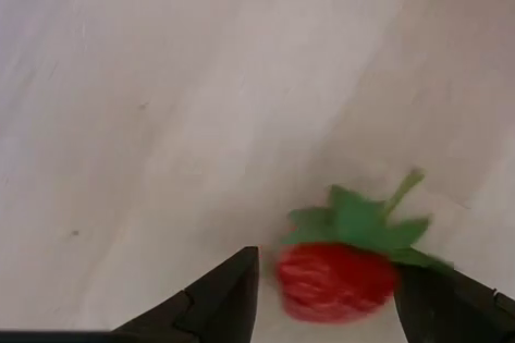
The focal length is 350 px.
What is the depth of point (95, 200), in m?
0.11
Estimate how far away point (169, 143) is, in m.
0.11
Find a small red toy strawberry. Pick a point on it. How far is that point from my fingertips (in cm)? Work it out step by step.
Where the fingertips would meet: pixel (315, 262), depth ≈ 11.0 cm
Small red toy strawberry: pixel (339, 278), depth ≈ 9.2 cm
Ahead = object depth - fingertip depth = 9.2 - 11.0 = -1.8 cm
Right of the fingertips ≈ 0.4 cm
Down from the fingertips ≈ 0.1 cm
Distance = sqrt(ahead^2 + right^2 + down^2) = sqrt((-1.8)^2 + 0.4^2 + 0.1^2) = 1.8 cm
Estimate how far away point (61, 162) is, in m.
0.11
